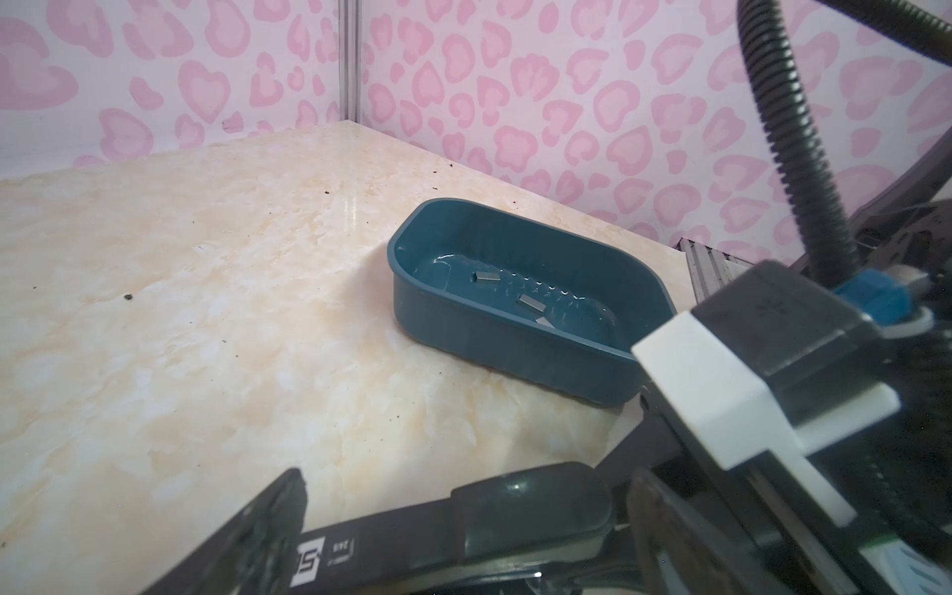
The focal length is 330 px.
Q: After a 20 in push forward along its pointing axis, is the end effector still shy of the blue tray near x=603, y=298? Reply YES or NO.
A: NO
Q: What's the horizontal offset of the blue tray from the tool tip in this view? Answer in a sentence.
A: In the left-right direction, the blue tray is displaced from the claw by 6.2 in right.
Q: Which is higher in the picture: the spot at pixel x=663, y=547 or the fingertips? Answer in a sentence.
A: In the picture, the fingertips appear higher than the spot at pixel x=663, y=547.
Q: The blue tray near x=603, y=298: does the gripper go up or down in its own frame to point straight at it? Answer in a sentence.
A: For pointing at the blue tray near x=603, y=298, the required vertical shift in the tool frame is down.
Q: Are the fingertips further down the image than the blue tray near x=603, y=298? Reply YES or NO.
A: YES.
